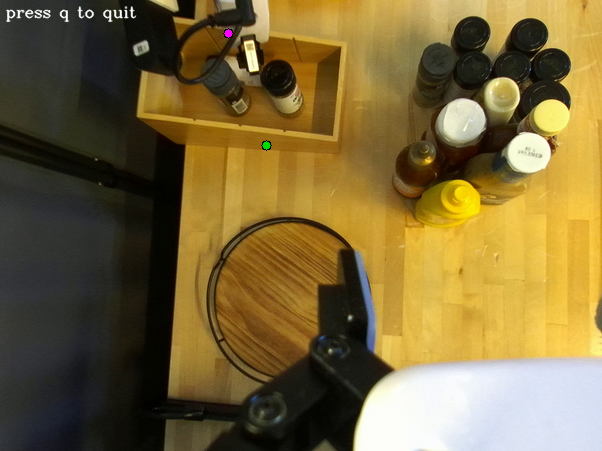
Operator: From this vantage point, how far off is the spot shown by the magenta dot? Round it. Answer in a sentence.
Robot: The spot shown by the magenta dot is at a depth of 59 centimetres.
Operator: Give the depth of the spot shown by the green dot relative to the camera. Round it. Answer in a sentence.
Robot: The camera is separated from the spot shown by the green dot by 68 centimetres.
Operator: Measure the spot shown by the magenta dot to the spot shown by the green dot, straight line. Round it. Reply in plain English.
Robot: Straight-line distance, the spot shown by the magenta dot to the spot shown by the green dot: 17 centimetres.
